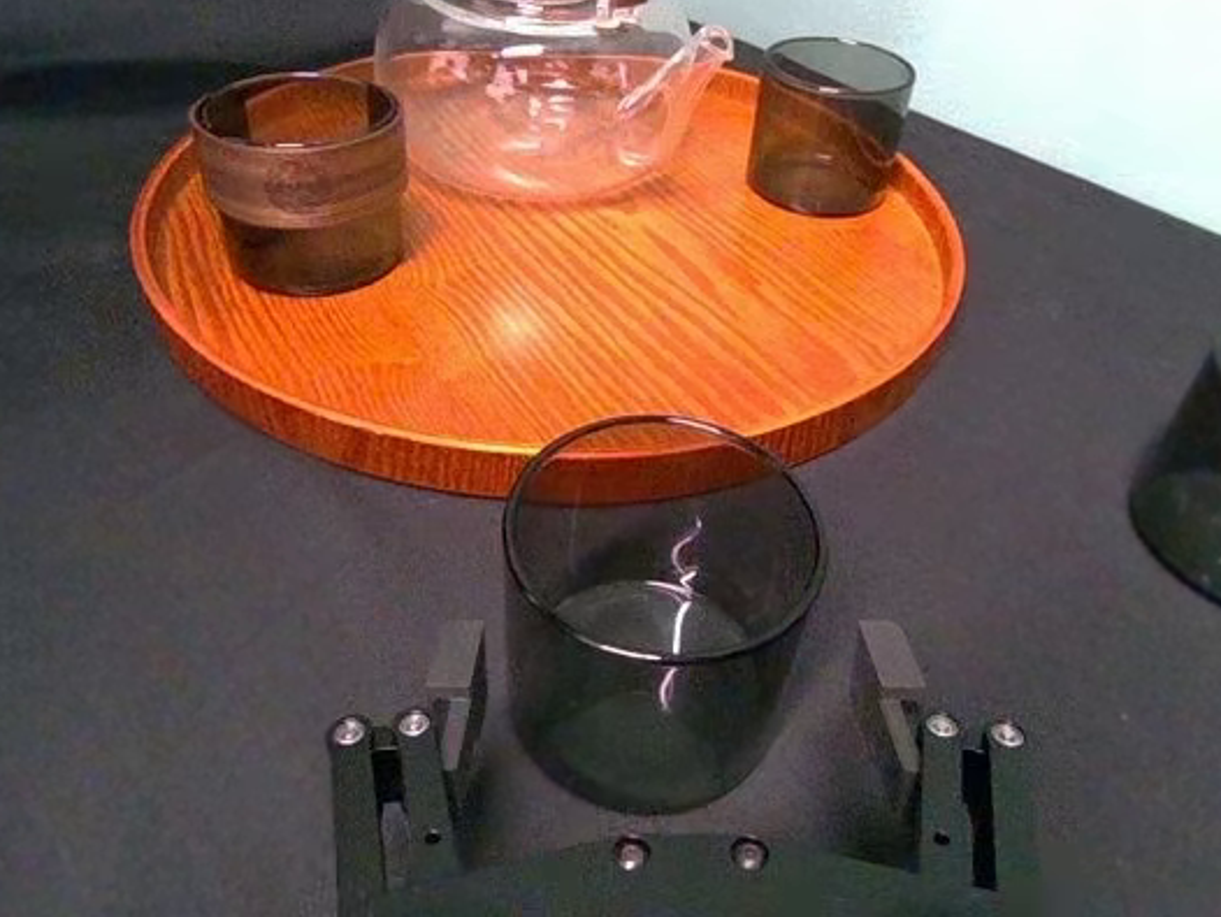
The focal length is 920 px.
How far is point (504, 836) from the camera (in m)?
0.191
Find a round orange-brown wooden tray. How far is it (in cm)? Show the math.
Location: (528, 323)
Endpoints: (168, 341), (960, 242)
Span in pixels = √((960 − 168)² + (341 − 242)²) = 798 px
True span ≈ 29.7 cm
Depth = focal length × true span / span in pixels = 920 × 29.7 / 798 = 34.2 cm
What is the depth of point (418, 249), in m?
0.364
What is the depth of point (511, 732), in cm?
20.9
